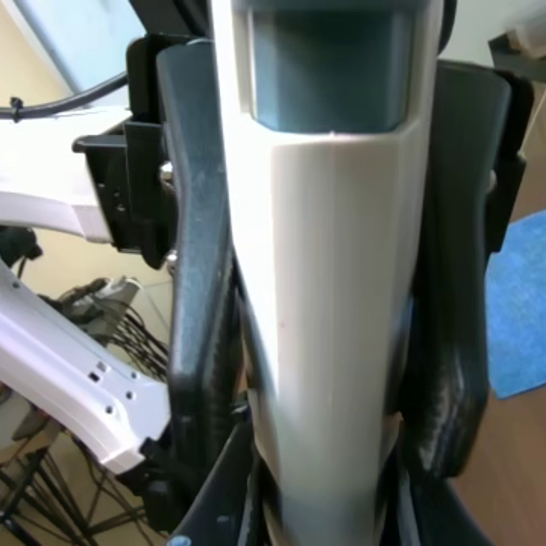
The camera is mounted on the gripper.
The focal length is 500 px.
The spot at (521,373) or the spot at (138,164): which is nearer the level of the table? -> The spot at (521,373).
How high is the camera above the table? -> 15.6 inches.
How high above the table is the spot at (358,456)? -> 13.3 inches.
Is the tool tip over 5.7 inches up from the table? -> Yes.
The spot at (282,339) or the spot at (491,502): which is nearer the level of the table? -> The spot at (491,502).
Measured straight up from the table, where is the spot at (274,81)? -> 15.4 inches.
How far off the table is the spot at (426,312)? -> 13.8 inches.
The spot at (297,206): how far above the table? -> 14.8 inches.
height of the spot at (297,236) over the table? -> 14.7 inches.
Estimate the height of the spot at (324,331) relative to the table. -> 14.2 inches.
